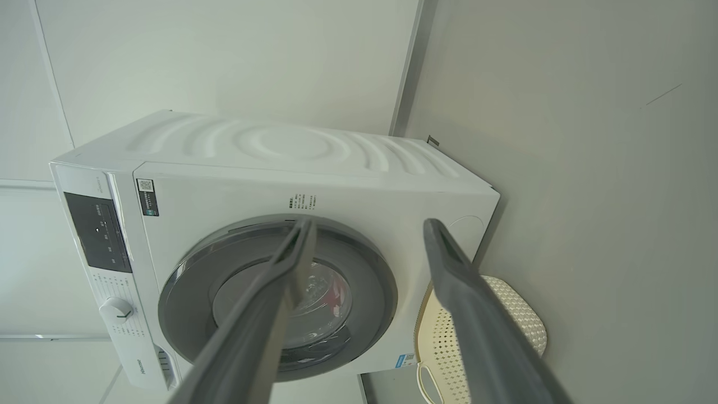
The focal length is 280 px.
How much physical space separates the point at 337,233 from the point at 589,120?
1.493ft

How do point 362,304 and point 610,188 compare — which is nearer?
point 610,188

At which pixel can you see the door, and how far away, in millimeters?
(190, 291), 494 millimeters

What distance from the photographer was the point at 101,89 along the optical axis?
78.3cm

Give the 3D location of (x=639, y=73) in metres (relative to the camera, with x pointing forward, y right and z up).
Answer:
(0.362, 0.400, 0.209)

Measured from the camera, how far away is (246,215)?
0.470 meters

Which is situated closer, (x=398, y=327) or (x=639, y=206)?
(x=639, y=206)

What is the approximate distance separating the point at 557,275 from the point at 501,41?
0.540m

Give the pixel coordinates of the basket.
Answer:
(521, 320)

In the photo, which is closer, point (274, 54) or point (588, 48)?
point (588, 48)

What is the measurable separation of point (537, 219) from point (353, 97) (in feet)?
2.380

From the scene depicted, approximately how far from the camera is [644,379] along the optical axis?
332mm

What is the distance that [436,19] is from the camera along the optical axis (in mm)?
924

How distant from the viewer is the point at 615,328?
1.227ft

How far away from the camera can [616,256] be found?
1.247 ft

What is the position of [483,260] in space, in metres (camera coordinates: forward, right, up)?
(0.642, 0.298, -0.092)

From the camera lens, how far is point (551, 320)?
0.470 meters

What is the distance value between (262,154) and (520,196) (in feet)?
1.742

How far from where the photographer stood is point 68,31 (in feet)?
2.276
